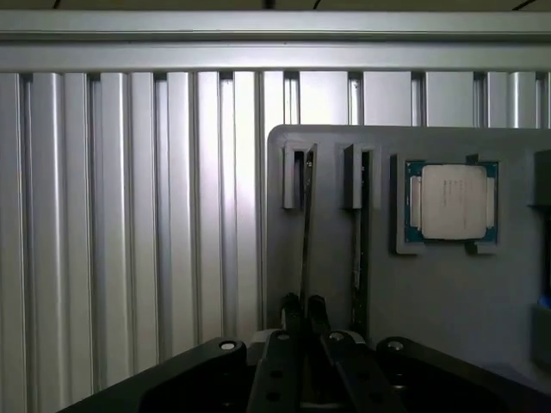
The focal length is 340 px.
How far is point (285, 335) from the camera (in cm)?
11.1
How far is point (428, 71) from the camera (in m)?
0.210
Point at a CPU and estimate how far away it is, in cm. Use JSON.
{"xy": [450, 202], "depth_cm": 19.1}
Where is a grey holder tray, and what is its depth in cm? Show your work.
Position in the image: (430, 301)
Endpoints: (267, 254), (541, 260)
Apparent size = √((541 - 267)² + (260 - 254)²) = 274 px
Real size ≈ 16.8 cm
Distance = focal length × real size / apparent size = 340 × 16.8 / 274 = 20.8 cm
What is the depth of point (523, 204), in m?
0.205
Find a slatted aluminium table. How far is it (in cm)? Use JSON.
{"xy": [129, 215], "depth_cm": 20.6}
